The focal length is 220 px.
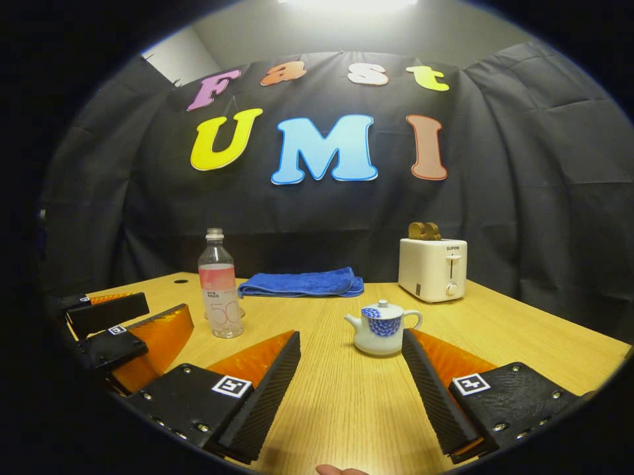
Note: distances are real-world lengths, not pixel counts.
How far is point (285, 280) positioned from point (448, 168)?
0.721 m

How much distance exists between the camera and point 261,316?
41.8cm

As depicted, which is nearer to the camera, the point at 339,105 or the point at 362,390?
the point at 362,390

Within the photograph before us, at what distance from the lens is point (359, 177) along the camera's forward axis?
0.656m

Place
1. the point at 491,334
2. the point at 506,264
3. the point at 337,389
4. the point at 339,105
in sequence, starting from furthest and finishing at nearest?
the point at 339,105 > the point at 506,264 > the point at 491,334 > the point at 337,389

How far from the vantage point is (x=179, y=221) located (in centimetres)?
71.5

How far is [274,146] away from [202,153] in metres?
0.309

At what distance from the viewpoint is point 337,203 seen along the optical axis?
0.669m

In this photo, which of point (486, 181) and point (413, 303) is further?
point (486, 181)

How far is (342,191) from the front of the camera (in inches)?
26.19

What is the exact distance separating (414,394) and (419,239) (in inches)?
17.53

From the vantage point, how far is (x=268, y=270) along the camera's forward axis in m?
0.727

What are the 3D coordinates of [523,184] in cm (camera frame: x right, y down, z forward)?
(73.4, -23.5, 46.7)

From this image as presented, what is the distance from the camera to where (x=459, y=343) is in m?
0.235

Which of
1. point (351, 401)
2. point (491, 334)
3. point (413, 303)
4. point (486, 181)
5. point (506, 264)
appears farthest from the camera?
point (486, 181)

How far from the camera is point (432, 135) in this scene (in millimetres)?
632

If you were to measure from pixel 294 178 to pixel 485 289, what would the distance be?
72.7 cm

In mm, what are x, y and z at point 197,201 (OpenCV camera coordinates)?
(-462, -155, 711)

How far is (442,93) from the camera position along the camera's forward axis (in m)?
0.616

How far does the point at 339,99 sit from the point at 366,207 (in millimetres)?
522

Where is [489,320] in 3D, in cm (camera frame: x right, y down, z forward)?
(32.8, 18.6, 28.0)

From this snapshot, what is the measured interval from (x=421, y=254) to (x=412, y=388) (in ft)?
1.171

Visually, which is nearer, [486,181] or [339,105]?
[486,181]
